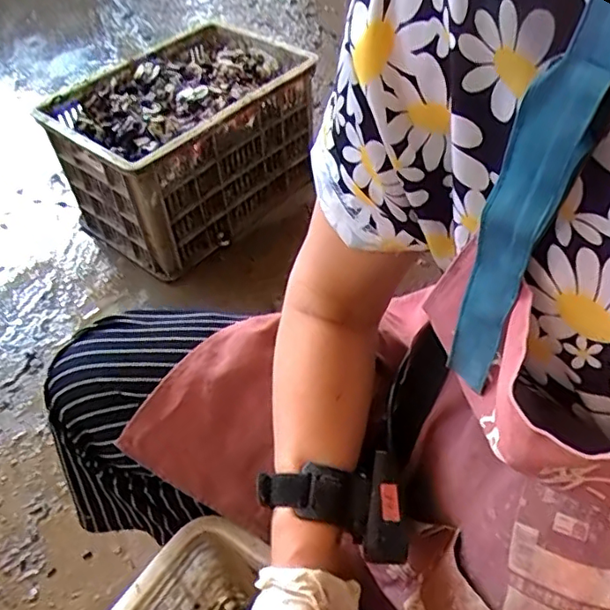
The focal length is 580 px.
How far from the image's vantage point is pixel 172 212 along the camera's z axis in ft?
3.518

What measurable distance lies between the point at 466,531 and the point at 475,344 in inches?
6.34

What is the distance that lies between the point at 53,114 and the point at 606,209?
3.705ft

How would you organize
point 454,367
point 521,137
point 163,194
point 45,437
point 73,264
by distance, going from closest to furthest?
point 521,137 → point 454,367 → point 45,437 → point 163,194 → point 73,264

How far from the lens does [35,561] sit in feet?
2.618

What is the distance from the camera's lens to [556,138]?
20.6cm

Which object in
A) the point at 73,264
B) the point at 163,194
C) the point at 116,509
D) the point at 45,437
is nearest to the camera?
the point at 116,509

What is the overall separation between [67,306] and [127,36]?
129.1 cm

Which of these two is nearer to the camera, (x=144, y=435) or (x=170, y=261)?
(x=144, y=435)

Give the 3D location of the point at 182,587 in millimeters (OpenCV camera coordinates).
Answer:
(-114, 265, 542)

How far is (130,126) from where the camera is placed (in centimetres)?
110.0

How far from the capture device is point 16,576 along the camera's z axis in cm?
78.6

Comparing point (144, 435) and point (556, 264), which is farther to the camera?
point (144, 435)

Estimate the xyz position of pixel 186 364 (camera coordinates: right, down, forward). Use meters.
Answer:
(-0.098, 0.049, 0.479)

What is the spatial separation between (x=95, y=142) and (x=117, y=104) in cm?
10.1

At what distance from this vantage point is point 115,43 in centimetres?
196.2

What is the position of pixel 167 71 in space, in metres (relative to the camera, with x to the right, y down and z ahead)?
(-0.288, -0.490, 1.217)

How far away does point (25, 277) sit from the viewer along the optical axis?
1187 millimetres

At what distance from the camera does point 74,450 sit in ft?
1.659

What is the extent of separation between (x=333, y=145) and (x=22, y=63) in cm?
204.8

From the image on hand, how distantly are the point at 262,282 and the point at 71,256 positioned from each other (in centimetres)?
40.2

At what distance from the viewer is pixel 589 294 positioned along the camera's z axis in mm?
246
